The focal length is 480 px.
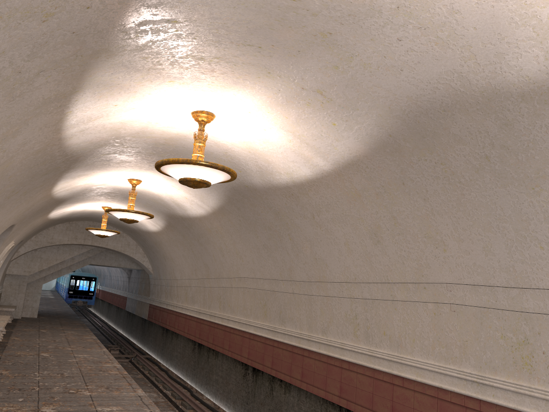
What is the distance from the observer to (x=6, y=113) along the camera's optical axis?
3827mm

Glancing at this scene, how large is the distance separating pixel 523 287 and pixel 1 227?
8.87m

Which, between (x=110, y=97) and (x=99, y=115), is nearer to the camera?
(x=110, y=97)

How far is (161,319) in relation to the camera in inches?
709

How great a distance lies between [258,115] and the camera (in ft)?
18.9

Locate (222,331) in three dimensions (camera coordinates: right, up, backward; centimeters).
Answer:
(-133, -321, -1212)

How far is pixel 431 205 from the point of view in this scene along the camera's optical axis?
526cm

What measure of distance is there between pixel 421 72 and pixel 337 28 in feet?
2.71

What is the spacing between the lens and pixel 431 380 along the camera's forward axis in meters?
5.69

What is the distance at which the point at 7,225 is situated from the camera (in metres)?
9.62

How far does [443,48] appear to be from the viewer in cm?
369

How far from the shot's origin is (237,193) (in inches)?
344

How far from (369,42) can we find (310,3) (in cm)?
66

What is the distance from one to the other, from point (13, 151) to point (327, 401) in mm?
5868

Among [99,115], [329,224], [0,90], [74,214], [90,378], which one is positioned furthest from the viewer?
[74,214]

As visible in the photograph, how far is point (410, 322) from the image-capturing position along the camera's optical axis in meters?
6.09

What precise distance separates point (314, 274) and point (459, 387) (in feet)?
10.6

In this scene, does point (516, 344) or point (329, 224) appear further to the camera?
point (329, 224)

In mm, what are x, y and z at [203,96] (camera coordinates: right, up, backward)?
(-807, 1245, -5398)

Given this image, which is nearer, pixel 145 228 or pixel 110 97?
pixel 110 97

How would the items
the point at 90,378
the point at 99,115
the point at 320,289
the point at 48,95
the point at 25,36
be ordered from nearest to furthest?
the point at 25,36 → the point at 48,95 → the point at 99,115 → the point at 320,289 → the point at 90,378

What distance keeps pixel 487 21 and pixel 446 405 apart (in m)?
4.19

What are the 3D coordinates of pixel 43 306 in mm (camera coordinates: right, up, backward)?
(-13079, -5653, -26879)
